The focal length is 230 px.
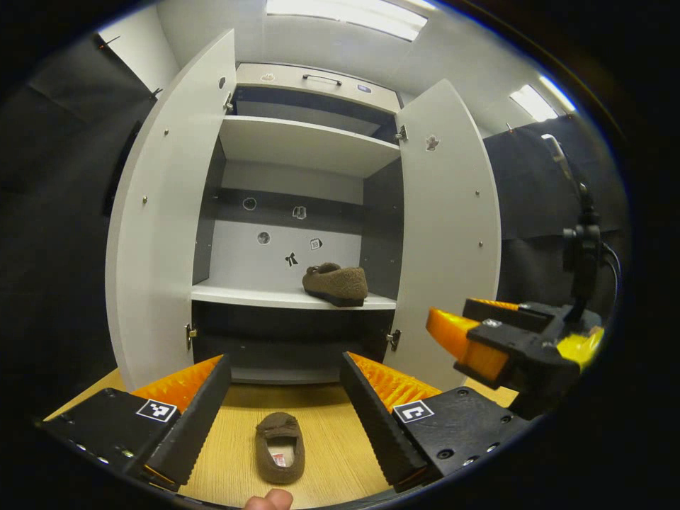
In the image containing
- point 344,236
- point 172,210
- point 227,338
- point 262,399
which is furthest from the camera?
point 344,236

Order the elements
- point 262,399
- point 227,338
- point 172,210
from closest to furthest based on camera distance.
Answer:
point 172,210, point 262,399, point 227,338

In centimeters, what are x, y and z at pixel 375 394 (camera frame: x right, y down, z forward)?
(2.2, 7.9, 9.4)

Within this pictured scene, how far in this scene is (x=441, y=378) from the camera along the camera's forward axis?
37.2 cm

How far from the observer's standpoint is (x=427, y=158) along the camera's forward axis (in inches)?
20.01

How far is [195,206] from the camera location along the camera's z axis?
37.5cm

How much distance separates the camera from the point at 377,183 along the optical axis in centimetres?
76.4

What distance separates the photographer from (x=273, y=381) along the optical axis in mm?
437

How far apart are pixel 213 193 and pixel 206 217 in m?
0.109

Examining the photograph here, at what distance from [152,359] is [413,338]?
52.1 centimetres

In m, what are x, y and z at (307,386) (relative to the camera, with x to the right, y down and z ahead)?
(-0.076, 0.437, 0.556)

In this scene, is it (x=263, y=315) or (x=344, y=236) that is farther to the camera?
(x=344, y=236)

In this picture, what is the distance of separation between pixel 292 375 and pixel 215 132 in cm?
71.5

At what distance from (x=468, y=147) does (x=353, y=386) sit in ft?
1.665

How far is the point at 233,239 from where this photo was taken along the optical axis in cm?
70.3

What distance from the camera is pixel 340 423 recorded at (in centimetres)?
41.6

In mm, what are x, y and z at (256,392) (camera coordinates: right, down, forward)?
(-200, 422, 471)

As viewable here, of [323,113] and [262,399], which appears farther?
[323,113]

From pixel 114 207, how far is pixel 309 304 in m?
0.413

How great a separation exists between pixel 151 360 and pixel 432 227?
1.945 feet

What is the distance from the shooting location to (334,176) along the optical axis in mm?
821

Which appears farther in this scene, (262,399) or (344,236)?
(344,236)

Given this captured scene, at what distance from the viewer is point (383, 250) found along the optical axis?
0.700 meters
